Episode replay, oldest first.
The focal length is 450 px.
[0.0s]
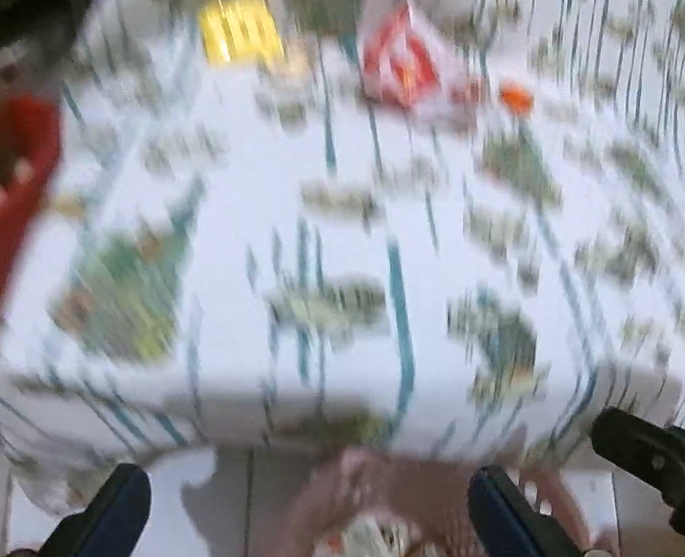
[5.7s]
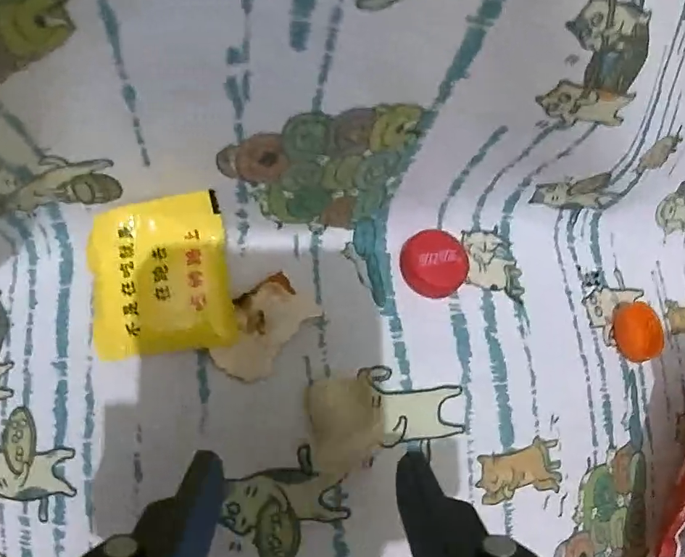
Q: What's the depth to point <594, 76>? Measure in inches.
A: 4.3 inches
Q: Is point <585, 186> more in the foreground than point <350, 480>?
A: no
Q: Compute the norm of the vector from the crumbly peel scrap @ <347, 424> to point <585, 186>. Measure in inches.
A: 5.9 inches
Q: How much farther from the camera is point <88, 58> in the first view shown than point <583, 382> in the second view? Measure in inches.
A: 4.0 inches
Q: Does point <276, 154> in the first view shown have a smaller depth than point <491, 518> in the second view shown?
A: no
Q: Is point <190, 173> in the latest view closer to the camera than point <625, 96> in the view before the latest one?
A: yes
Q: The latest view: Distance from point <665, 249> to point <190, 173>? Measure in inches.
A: 10.2 inches
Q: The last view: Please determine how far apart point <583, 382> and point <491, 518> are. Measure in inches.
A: 3.0 inches
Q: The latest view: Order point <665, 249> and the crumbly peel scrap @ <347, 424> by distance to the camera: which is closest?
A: the crumbly peel scrap @ <347, 424>
